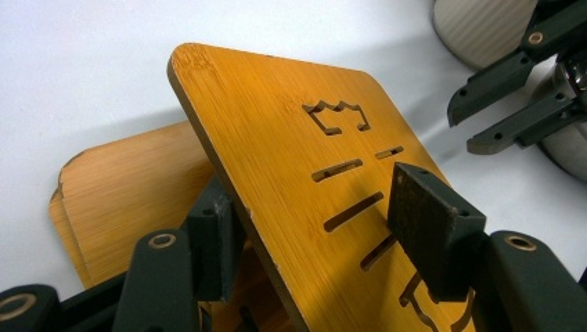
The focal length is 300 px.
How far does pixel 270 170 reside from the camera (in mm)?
77

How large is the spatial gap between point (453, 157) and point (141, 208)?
0.577ft

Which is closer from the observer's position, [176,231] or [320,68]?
[176,231]

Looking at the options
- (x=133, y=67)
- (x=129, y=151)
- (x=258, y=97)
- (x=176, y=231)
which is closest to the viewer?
(x=176, y=231)

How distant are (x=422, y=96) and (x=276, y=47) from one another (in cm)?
10.4

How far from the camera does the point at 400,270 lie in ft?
0.29

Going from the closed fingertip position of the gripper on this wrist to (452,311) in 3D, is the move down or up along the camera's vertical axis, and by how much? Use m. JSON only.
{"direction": "down", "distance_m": 0.039}

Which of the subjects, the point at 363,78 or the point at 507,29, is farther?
the point at 507,29

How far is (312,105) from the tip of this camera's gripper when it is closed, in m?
0.03

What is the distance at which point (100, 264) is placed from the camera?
0.323 feet

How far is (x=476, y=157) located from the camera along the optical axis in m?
0.20

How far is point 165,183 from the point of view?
11.6 centimetres

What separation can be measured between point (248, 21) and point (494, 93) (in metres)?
0.14

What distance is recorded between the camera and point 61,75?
13.0 centimetres

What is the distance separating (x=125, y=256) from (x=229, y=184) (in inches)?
2.38

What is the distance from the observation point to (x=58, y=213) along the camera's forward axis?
103mm

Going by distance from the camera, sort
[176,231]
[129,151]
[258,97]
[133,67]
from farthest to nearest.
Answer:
[133,67] > [129,151] > [258,97] > [176,231]

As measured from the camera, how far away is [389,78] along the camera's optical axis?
0.20 m

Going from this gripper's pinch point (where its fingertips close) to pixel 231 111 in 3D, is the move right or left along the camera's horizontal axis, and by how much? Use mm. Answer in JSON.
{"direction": "left", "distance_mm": 26}

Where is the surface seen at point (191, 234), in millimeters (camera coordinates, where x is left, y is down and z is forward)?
(22, 15, 64)

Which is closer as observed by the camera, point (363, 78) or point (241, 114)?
point (241, 114)

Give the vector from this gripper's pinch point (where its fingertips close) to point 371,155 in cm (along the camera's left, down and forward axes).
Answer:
(-2.0, -1.1, 0.1)

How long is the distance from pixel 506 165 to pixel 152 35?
23.1 cm

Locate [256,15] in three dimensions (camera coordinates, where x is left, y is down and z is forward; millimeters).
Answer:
(23, -93, 184)

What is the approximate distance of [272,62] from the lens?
10.1 cm

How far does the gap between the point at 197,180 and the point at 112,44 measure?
85 millimetres

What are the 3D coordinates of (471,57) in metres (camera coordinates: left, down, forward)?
(-0.137, -0.084, 0.230)
